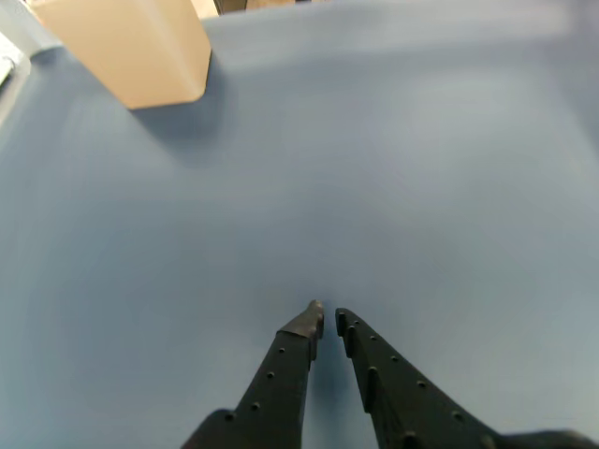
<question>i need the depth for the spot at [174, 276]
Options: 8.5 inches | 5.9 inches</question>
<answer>5.9 inches</answer>
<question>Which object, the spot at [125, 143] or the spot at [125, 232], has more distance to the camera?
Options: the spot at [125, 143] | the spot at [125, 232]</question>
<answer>the spot at [125, 143]</answer>
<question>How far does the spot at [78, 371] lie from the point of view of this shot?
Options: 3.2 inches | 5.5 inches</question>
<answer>5.5 inches</answer>
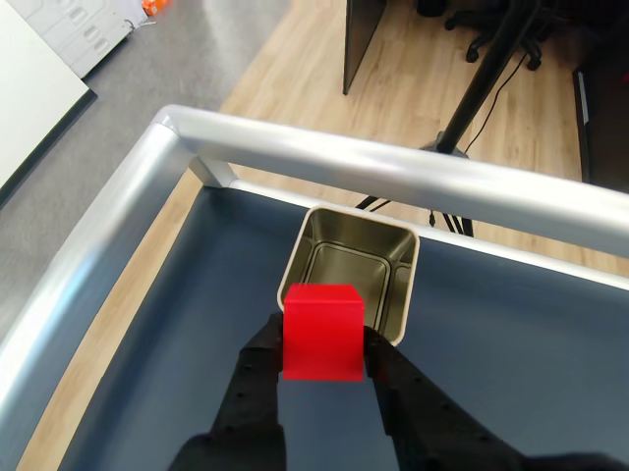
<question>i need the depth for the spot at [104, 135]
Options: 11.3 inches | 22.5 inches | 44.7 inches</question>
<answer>44.7 inches</answer>
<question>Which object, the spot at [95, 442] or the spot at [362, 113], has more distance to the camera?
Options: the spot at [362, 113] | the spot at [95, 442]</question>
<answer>the spot at [362, 113]</answer>
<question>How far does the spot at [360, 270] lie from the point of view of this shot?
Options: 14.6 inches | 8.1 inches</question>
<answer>8.1 inches</answer>
